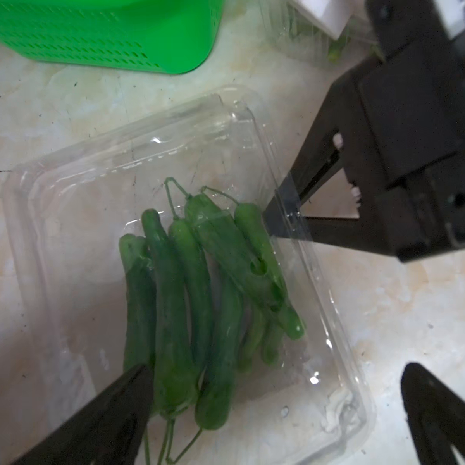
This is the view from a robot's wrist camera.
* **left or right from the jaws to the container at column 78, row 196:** left
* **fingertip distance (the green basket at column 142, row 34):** 22 centimeters
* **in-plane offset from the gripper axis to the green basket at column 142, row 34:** left: 9 centimeters, up: 12 centimeters
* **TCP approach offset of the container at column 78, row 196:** 14 centimeters
